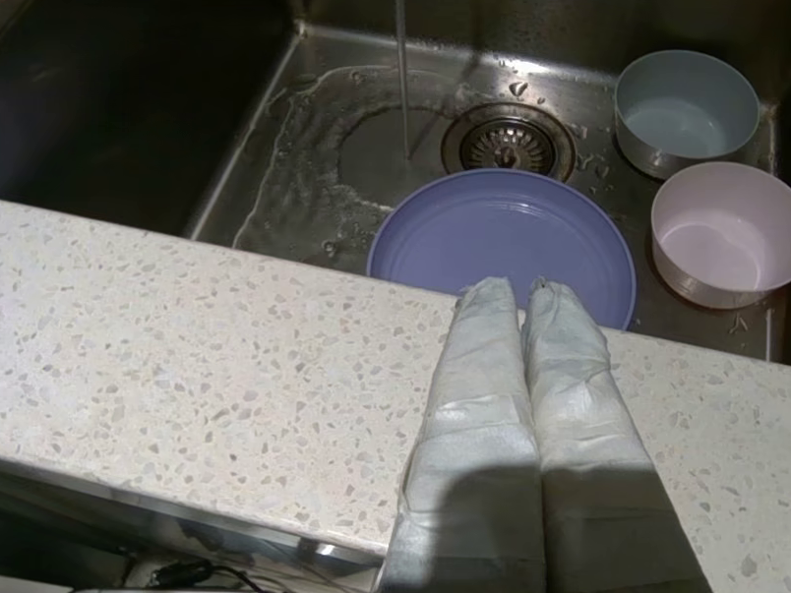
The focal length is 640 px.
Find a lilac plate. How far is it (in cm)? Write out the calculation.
Position in the image: (495, 221)
Opposite edges: (391, 212), (632, 263)
Apparent span = sqrt((632 - 391)^2 + (263 - 212)^2) = 246 px
Actual span ≈ 19.0 cm
Depth = focal length * actual span / apparent span = 640 * 19.0 / 246 = 49.4 cm
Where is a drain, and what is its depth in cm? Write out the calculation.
Position in the image: (504, 136)
Opposite edges: (444, 135), (573, 144)
Apparent span = sqrt((573 - 444)^2 + (144 - 135)^2) = 129 px
Actual span ≈ 11.5 cm
Depth = focal length * actual span / apparent span = 640 * 11.5 / 129 = 57.1 cm
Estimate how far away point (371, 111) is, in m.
0.580
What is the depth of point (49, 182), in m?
0.370
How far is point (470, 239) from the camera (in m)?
0.509
